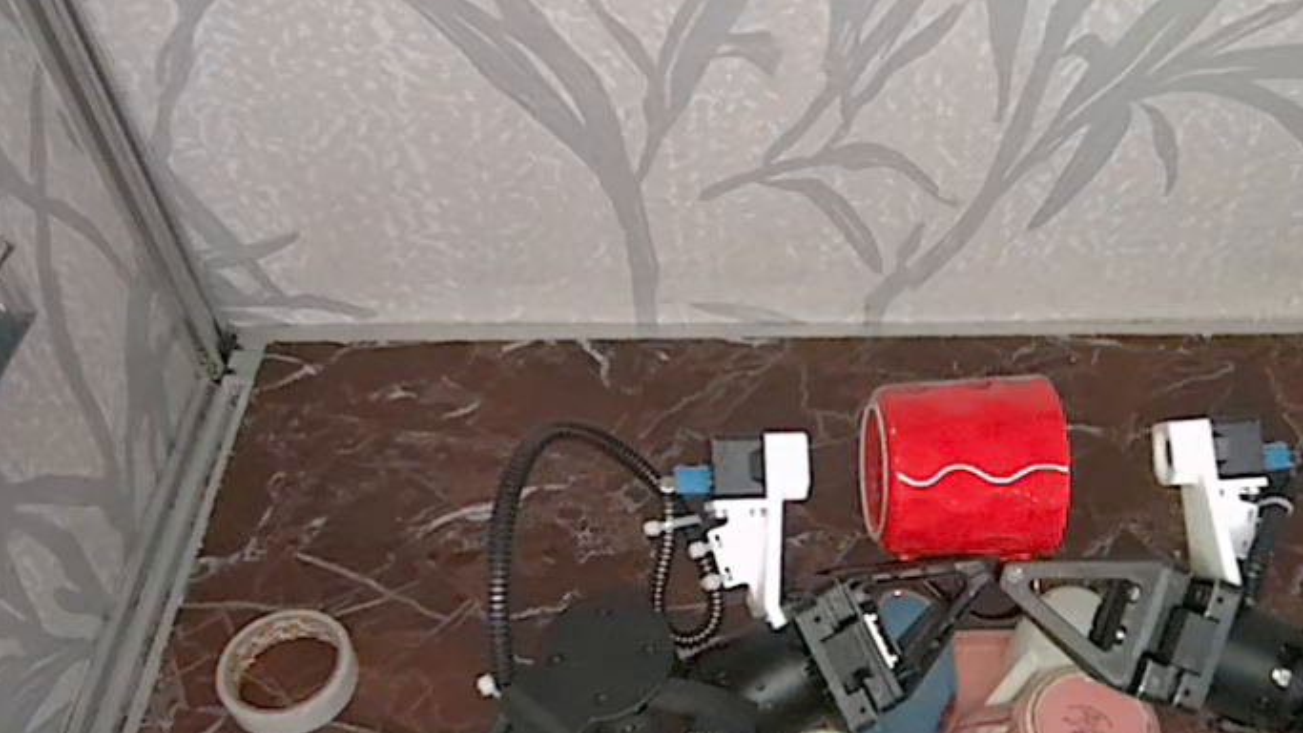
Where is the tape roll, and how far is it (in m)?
(315, 712), 0.986 m
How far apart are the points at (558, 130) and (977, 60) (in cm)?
33.7
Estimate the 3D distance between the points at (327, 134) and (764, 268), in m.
0.374
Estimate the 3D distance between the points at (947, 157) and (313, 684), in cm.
63.9
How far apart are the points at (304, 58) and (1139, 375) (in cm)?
72.6
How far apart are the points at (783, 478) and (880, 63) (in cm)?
53.5
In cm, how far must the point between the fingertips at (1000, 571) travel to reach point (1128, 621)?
6.6
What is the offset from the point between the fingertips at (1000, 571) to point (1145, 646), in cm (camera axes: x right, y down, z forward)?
6.6, 3.3, -2.7
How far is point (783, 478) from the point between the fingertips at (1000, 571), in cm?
12.5
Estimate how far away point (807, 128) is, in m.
1.130
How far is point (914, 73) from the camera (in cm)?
109.2
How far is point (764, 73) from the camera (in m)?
1.088
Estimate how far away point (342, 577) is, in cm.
107.7
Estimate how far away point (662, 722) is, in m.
0.582
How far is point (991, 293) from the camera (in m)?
1.247
